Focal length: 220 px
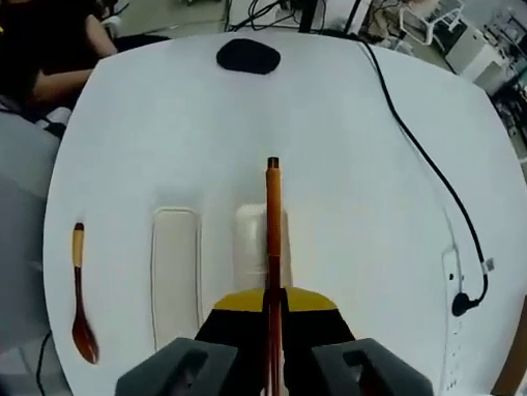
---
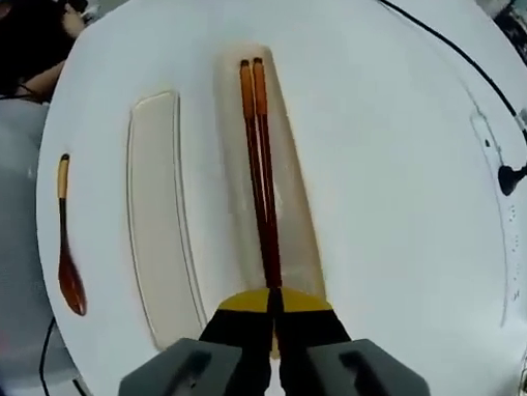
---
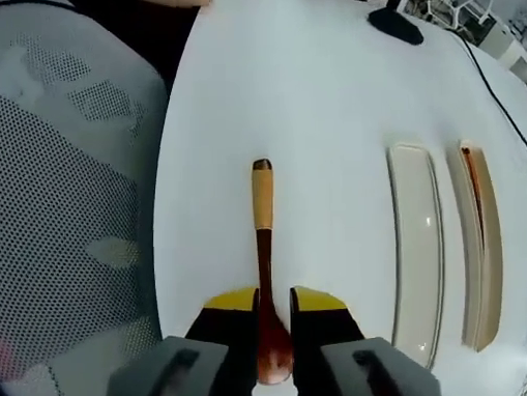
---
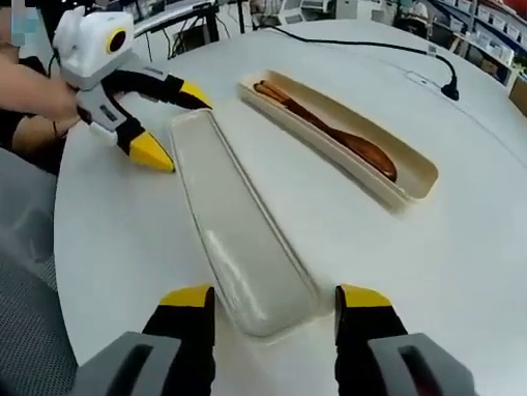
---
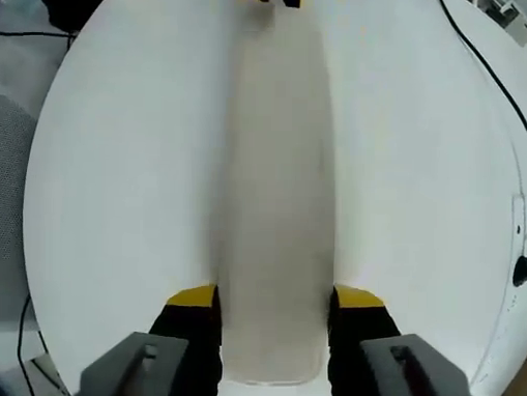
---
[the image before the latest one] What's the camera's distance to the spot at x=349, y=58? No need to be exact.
About 327 millimetres
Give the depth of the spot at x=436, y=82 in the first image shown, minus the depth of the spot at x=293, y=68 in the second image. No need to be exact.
179 millimetres
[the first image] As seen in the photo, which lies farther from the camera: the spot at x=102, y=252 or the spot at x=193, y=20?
The spot at x=193, y=20
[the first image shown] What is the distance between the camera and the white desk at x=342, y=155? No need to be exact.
About 259 millimetres
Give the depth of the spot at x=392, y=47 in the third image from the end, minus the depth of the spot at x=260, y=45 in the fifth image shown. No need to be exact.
81 millimetres
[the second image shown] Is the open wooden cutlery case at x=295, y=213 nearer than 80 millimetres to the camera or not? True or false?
False
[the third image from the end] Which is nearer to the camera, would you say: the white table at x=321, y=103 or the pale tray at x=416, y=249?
The pale tray
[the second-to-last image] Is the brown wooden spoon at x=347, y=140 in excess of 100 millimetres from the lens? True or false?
True
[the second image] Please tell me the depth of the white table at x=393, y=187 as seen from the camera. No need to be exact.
About 154 millimetres
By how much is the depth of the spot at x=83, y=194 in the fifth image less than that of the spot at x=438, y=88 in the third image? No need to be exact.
66 millimetres
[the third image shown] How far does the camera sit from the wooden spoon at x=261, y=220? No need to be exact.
About 159 millimetres
